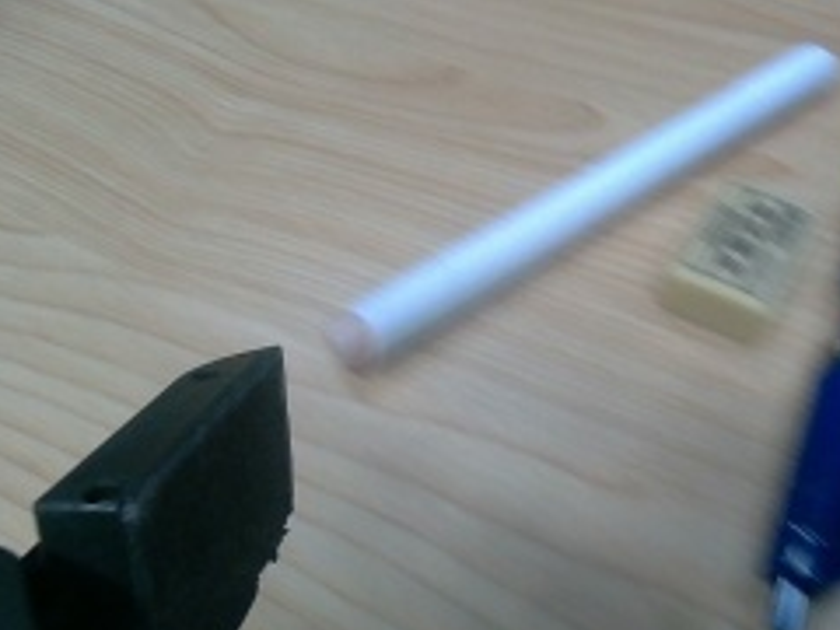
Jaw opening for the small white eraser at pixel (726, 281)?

2.1 centimetres

